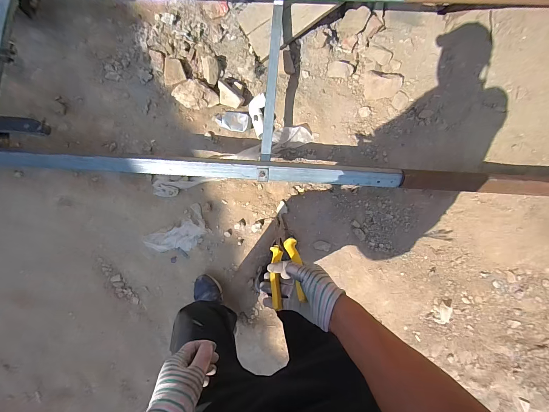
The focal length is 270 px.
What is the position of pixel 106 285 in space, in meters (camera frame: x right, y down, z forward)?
(-0.765, 0.361, 1.218)

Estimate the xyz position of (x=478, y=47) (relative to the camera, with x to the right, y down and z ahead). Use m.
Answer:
(0.859, -0.667, 1.125)

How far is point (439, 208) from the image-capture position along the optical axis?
1.10m

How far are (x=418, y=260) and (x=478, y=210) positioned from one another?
0.30 m

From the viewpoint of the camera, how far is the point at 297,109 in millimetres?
1198

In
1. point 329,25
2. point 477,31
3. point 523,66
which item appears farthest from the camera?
point 329,25

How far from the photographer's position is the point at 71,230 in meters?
1.22

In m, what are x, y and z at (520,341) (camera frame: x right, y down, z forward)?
(1.065, 0.586, 1.158)

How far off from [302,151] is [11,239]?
136.6 centimetres

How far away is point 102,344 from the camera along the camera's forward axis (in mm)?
1191

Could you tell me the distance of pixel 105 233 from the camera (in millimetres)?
1221

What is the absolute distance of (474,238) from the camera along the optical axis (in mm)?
1100

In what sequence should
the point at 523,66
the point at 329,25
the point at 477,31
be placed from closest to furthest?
the point at 523,66 → the point at 477,31 → the point at 329,25

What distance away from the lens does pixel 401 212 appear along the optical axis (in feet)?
3.76

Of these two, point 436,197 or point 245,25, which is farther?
point 245,25

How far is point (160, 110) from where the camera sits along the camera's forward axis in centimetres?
122.2

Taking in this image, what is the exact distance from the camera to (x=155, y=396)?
15.47 inches

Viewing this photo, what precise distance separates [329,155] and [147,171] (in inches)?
29.08

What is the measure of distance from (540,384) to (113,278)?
6.440 ft

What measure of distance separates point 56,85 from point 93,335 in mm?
1144

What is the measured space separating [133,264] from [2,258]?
0.58 meters

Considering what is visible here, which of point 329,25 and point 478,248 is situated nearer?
point 478,248
